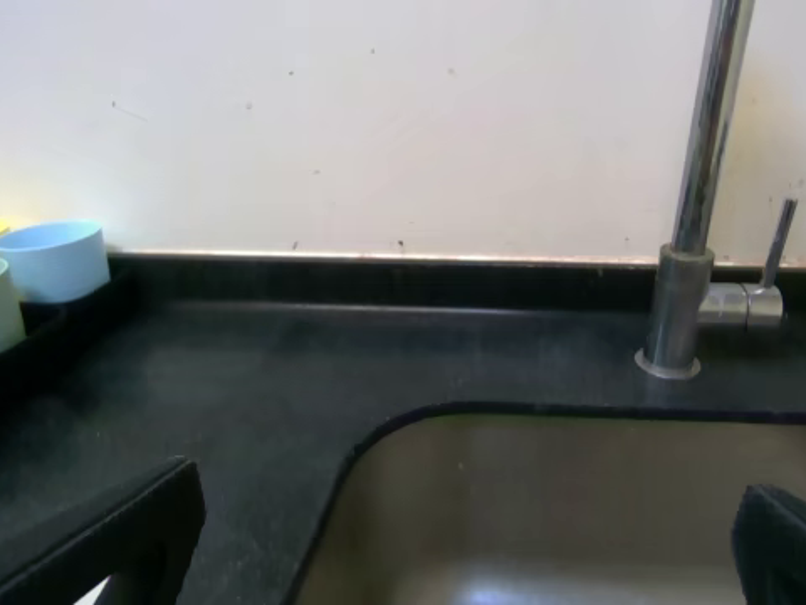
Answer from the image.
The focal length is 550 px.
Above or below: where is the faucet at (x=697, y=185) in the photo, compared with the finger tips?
In the photo, the faucet at (x=697, y=185) is above the finger tips.
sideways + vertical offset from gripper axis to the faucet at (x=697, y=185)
Move 159 mm to the right and 33 mm down.
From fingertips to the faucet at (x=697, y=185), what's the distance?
Estimated at 362 mm.
